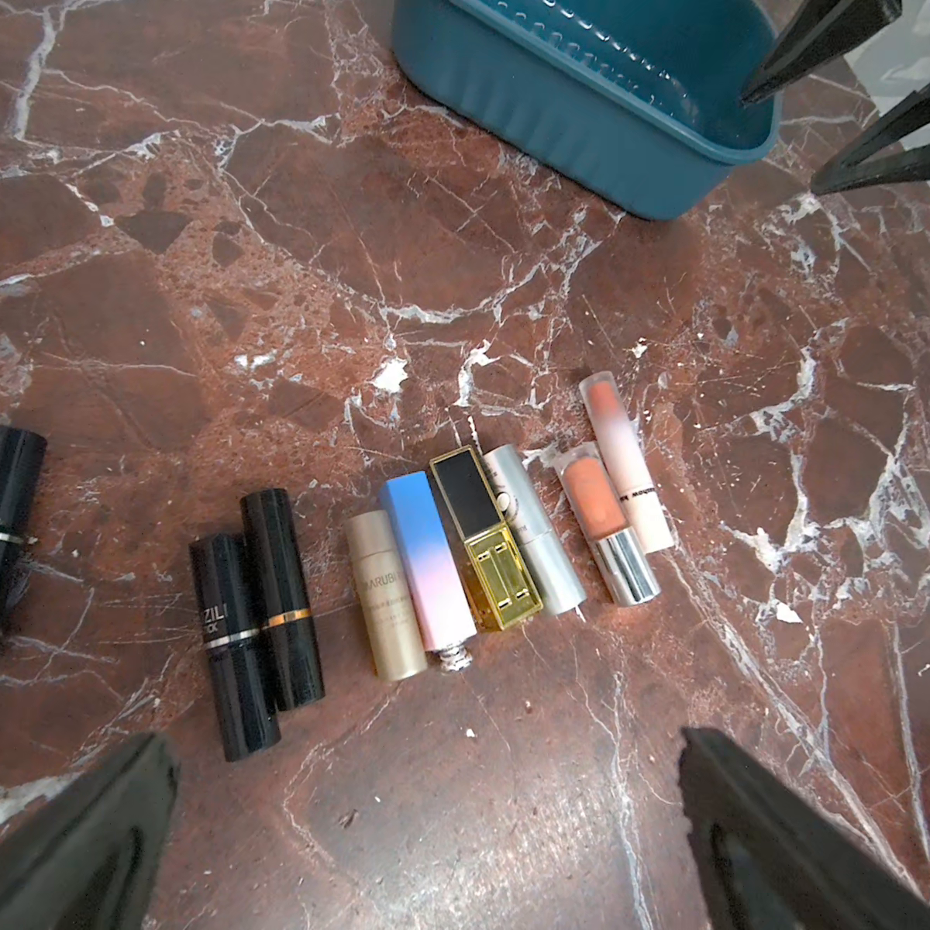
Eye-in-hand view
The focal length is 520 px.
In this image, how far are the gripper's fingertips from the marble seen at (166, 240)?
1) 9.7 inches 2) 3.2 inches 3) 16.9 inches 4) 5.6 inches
1
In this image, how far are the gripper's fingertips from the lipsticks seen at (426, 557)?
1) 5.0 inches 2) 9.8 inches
1
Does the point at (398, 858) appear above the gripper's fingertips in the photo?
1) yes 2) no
2
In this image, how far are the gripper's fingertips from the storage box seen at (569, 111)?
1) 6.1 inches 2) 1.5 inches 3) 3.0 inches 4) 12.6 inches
4
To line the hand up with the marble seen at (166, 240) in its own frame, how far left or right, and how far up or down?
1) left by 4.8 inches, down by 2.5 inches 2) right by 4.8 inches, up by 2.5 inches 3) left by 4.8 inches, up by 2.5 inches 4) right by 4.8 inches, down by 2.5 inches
3
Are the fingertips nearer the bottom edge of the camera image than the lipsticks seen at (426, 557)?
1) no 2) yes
2
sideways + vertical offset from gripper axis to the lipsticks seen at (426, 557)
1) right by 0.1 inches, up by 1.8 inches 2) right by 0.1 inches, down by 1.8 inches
2
